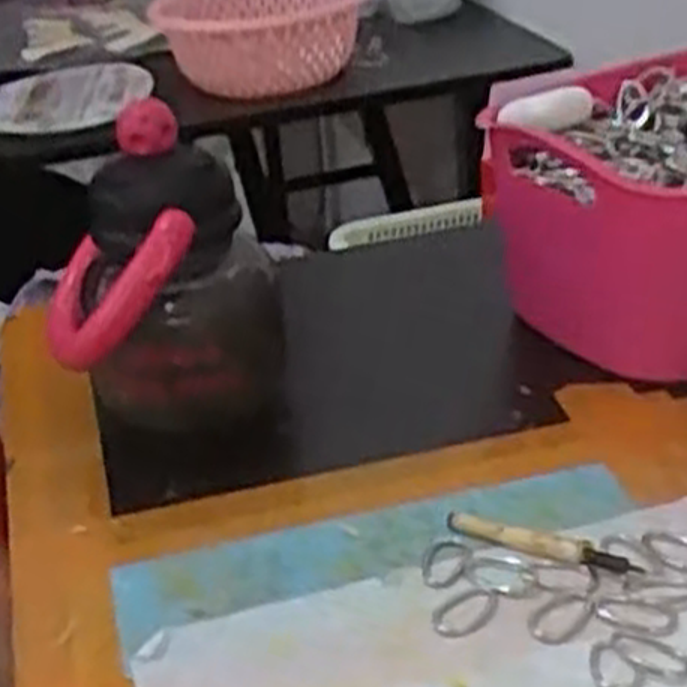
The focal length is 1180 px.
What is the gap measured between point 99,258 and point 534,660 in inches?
13.21

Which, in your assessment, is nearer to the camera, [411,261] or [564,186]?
[564,186]

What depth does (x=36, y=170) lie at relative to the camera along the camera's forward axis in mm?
1628

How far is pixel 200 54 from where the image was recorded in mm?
1250

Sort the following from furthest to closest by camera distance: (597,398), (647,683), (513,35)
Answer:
(513,35)
(597,398)
(647,683)

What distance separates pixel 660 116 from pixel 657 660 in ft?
1.329

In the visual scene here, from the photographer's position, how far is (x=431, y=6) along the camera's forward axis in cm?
150.5

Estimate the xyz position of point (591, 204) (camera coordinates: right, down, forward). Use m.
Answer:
(0.131, -0.073, 0.637)

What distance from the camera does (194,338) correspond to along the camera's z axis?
649 mm

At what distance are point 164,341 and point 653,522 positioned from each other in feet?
0.901

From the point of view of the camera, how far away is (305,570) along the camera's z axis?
548mm

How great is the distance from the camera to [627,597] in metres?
0.504

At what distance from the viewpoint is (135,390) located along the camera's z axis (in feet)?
2.118

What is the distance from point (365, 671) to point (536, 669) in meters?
0.069

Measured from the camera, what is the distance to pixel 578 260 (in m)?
0.693

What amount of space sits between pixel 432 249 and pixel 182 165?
1.075 feet

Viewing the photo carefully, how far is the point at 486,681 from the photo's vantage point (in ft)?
1.535

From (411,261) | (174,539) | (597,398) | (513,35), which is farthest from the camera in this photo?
(513,35)

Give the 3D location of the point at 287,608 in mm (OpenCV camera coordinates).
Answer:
(-25, 119, 524)

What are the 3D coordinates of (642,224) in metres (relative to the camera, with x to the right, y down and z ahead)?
(0.155, -0.062, 0.628)

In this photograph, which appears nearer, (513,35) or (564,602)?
(564,602)

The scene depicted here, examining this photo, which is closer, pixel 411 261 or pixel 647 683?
pixel 647 683
